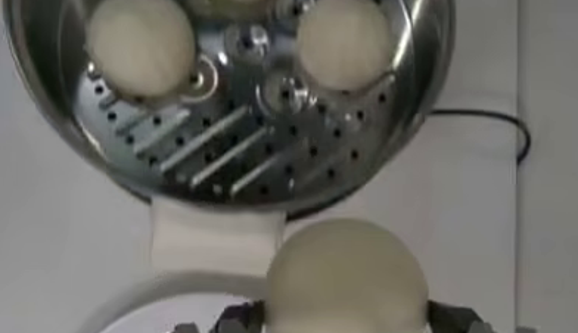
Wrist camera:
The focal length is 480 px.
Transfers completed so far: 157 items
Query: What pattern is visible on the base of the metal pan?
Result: Small round holes and raised parallel ridges
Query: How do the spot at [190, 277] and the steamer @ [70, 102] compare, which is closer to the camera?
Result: The steamer @ [70, 102].
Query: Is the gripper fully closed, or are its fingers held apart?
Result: Held apart, partly open
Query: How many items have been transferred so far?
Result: A total of 157 items have been transferred so far.
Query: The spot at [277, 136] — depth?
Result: 392 mm.
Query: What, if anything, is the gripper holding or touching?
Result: The gripper is holding a smooth, rounded, off-white object that resembles a bun.
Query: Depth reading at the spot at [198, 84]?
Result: 398 mm.
